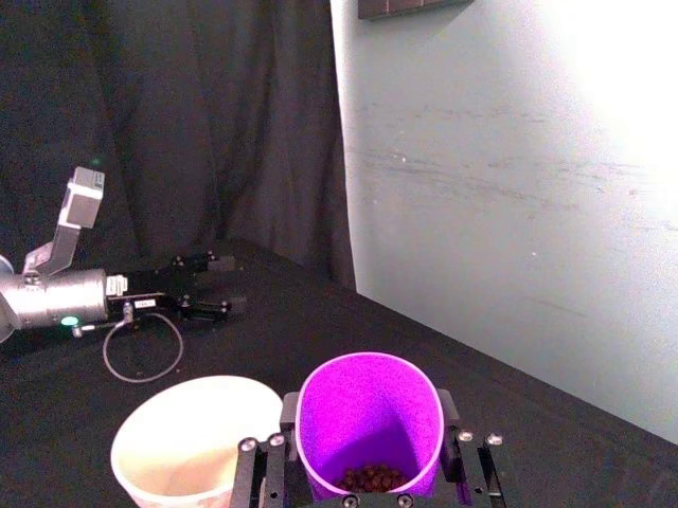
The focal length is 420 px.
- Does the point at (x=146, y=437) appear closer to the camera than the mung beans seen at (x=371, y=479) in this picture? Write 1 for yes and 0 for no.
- 0
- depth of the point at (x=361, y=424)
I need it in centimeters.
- 17.1 cm
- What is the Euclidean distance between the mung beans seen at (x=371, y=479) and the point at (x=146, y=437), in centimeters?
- 25.5 cm
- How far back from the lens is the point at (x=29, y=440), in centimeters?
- 41.5 cm
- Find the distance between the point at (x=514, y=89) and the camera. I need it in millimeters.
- 709 mm
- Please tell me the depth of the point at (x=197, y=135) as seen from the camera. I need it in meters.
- 0.890 m
